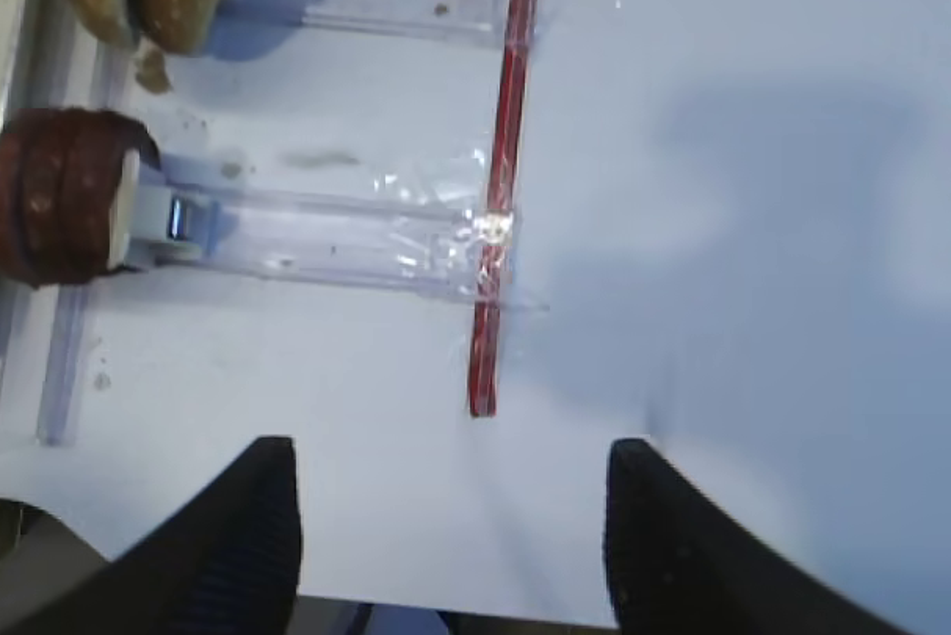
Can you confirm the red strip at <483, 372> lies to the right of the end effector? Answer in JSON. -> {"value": true}
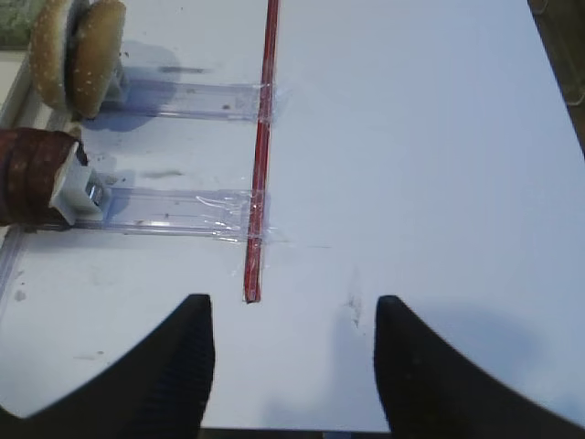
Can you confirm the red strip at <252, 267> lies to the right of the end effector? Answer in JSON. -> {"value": false}
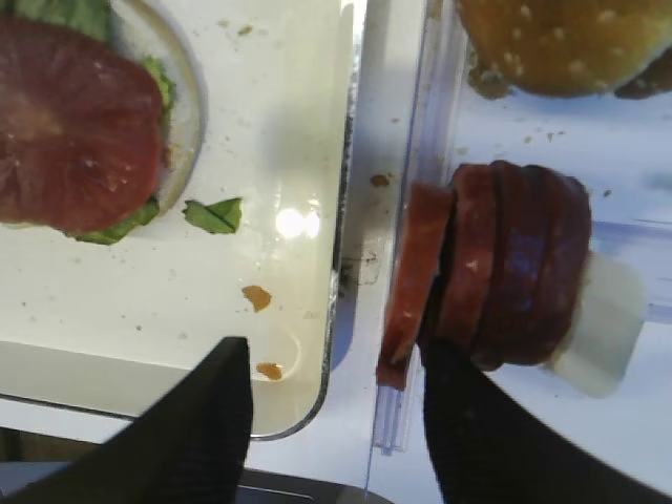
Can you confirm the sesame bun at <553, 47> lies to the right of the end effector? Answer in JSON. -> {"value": true}
